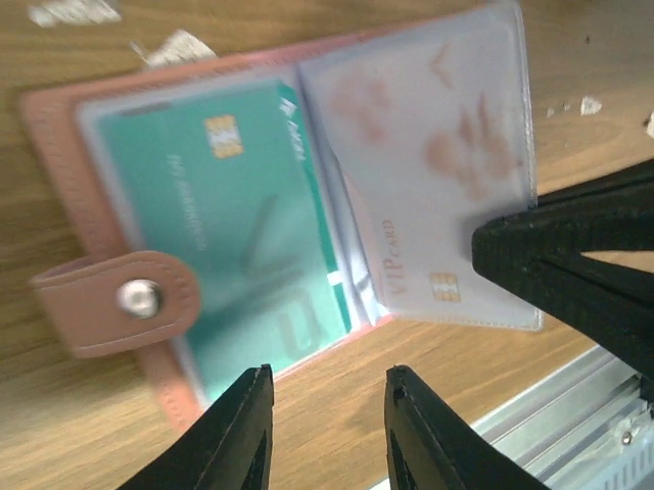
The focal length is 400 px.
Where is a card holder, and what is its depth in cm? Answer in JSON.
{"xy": [128, 296], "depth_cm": 8.9}
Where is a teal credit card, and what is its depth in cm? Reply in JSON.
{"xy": [215, 170], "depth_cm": 11.3}
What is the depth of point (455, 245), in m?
0.122
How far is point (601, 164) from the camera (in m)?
0.218
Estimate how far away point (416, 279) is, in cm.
13.6
